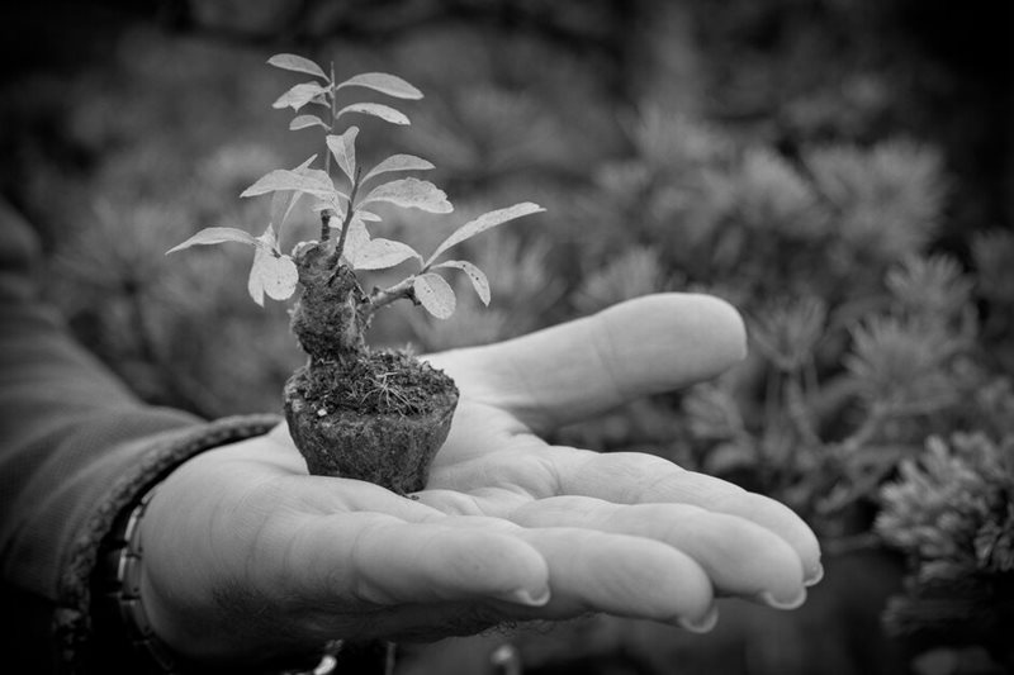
Can you estimate how wide the bonsai tree at 332,298 actually is?
(1) 13 centimetres
(2) 19 centimetres
(3) 28 centimetres
(4) 9 centimetres
Answer: 4
